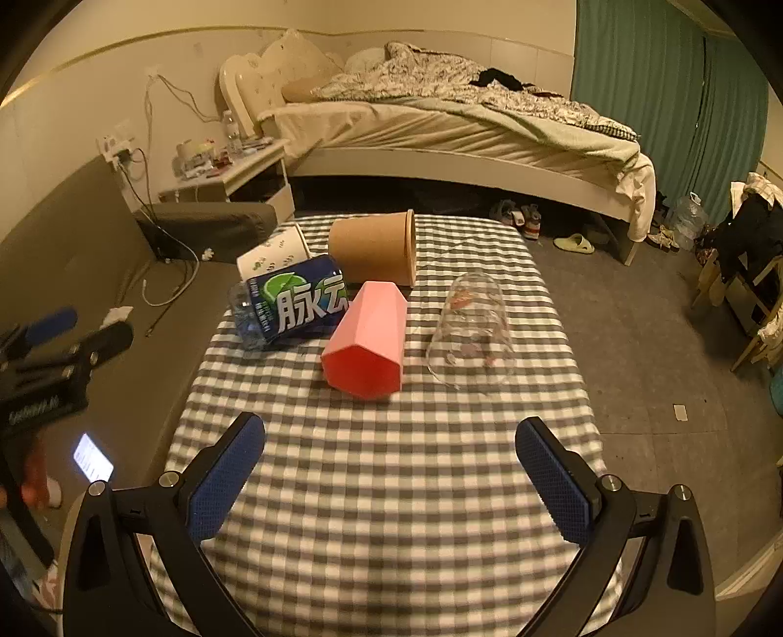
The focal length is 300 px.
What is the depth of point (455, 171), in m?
1.15
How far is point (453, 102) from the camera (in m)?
1.00
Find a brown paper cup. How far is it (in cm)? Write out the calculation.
Pixel: (376, 246)
Opposite edges: (328, 248), (415, 248)
Apparent size = 415 − 328 = 87 px
Real size ≈ 8.8 cm
Depth = focal length × real size ÷ apparent size = 300 × 8.8 ÷ 87 = 30.3 cm
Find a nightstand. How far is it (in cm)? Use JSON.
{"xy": [259, 169], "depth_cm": 99.0}
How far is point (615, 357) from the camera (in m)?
0.88
